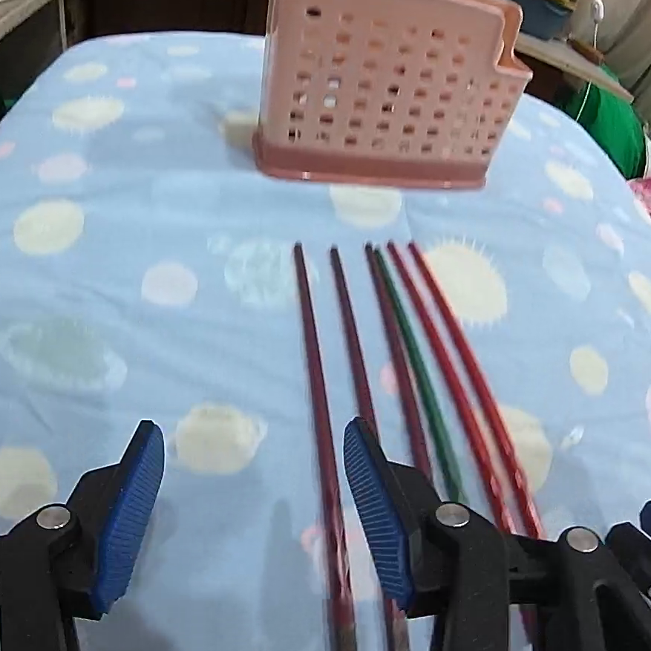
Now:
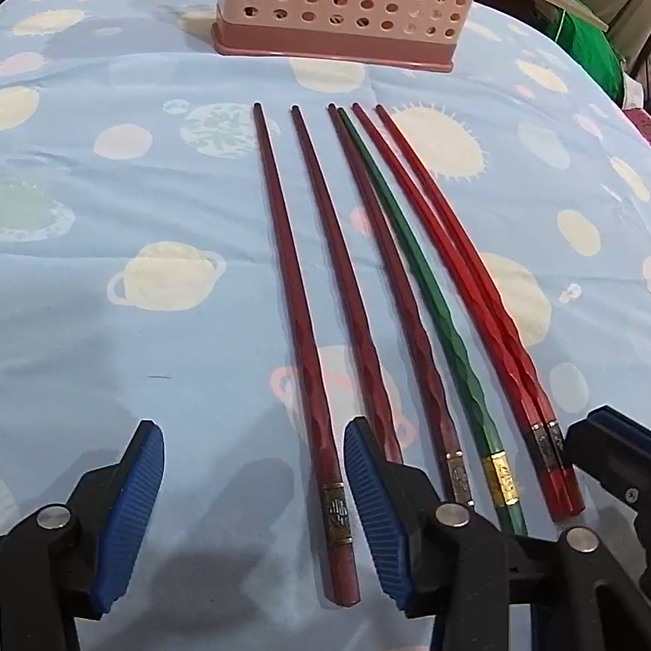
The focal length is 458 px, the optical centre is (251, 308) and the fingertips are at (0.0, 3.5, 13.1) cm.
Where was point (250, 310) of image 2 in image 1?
[286, 474]
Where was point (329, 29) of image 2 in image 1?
[371, 153]
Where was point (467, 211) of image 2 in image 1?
[487, 359]
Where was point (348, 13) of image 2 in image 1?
[390, 137]
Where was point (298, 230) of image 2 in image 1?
[331, 389]
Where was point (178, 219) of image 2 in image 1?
[223, 377]
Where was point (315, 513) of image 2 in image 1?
[330, 646]
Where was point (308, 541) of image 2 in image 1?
out of view
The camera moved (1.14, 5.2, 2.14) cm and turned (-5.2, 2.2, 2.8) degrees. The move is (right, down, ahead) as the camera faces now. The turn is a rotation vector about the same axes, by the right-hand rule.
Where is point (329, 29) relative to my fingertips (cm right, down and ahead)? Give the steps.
In image 1: (371, 153)
Lens distortion: too large to triangulate
Depth ≈ 26.1 cm
Right of the camera ≈ 5.2 cm
Down from the camera ≈ -18.6 cm
Offset = (right, down, depth) - fingertips = (5.2, -18.6, 26.1) - (0.0, 3.5, 13.1) = (5.2, -22.1, 13.0) cm
Would closing now pinch that exact spot? no
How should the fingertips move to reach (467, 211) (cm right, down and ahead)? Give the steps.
In image 1: (487, 359)
Lens distortion: too large to triangulate
Depth ≈ 21.2 cm
Right of the camera ≈ 11.0 cm
Down from the camera ≈ -5.0 cm
Offset = (right, down, depth) - fingertips = (11.0, -5.0, 21.2) - (0.0, 3.5, 13.1) = (11.0, -8.5, 8.1) cm
Would closing now pinch that exact spot? no
